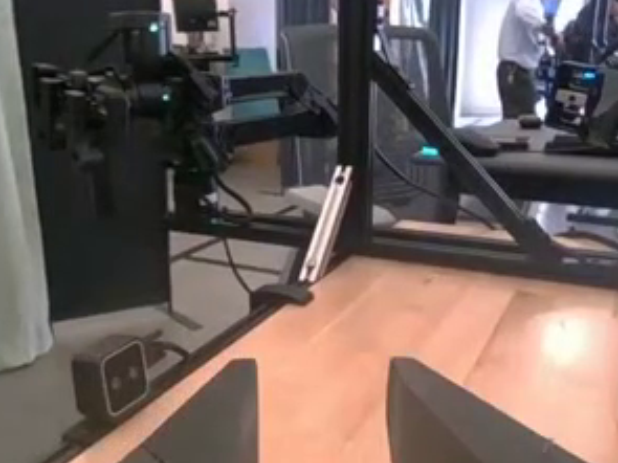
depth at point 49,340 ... 251.7 centimetres
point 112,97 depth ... 75.8 centimetres
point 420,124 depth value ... 76.4 centimetres
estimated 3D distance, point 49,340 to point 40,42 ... 108.5 centimetres
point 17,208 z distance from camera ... 225.5 centimetres
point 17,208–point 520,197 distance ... 176.8 centimetres
